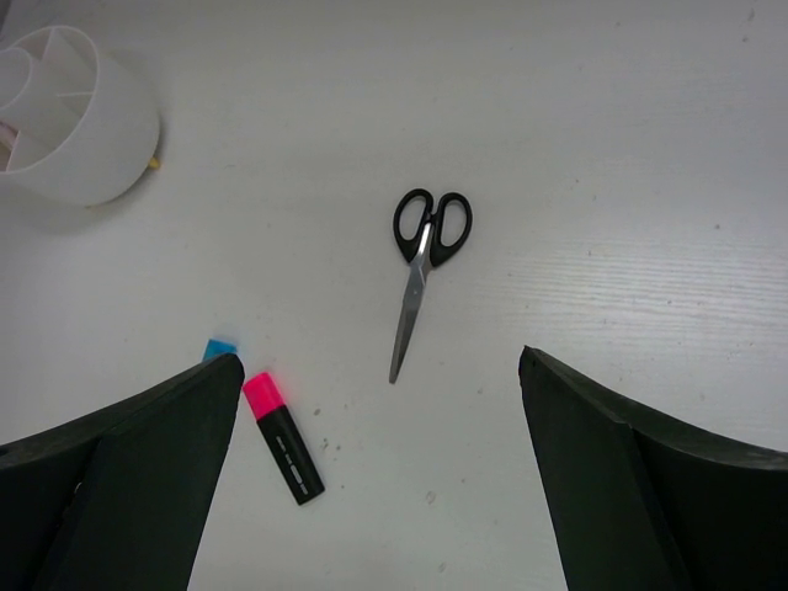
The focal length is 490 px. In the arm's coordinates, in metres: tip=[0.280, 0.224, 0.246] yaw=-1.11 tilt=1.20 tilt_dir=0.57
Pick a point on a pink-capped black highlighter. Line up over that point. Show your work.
Pink-capped black highlighter: at (272, 415)
Going straight down, the gripper lands at: (475, 415)
Error right in the image: about -0.155 m
Error up in the image: about 0.003 m
Image right, in the arm's axes = (cos(yaw), sin(yaw)) = (cos(-1.11), sin(-1.11)) = (0.445, -0.896)
Image up, in the arm's axes = (-sin(yaw), cos(yaw)) = (0.896, 0.445)
Move = error right * image right + error up * image up = -0.155 * (0.445, -0.896) + 0.003 * (0.896, 0.445) = (-0.066, 0.140) m
Goal = tip + move = (0.280, 0.224) + (-0.066, 0.140) = (0.214, 0.364) m
Distance to move = sqrt((-0.066)^2 + 0.140^2) = 0.155 m
Lined up already (within 0.02 m)? 0.155 >= 0.02, so no
